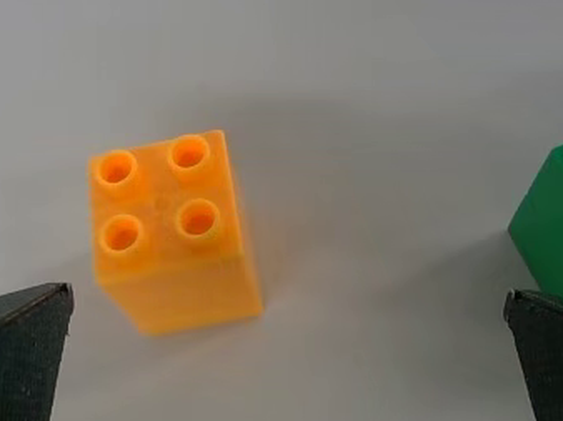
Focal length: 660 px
[request] wondering how long the orange cube is
[reply] roughly 1.8 inches
[request] Depth of the orange cube from the viewer?
[reply] roughly 5.6 inches
[request] How wide is the orange cube, for grasping purposes?
[reply] roughly 1.3 inches
